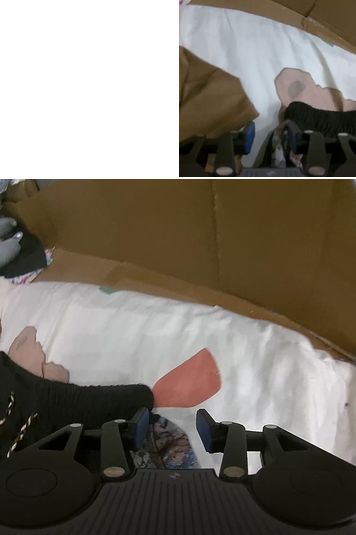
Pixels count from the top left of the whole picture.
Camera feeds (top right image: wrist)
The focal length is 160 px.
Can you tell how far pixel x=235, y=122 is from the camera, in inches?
6.7 in
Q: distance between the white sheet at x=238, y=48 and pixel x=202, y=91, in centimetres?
9.8 cm
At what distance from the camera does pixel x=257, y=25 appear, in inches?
10.5 in
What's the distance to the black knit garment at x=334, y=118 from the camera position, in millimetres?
223 mm
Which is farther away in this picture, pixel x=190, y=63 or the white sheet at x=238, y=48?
the white sheet at x=238, y=48
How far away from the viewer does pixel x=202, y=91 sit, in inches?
6.3 in
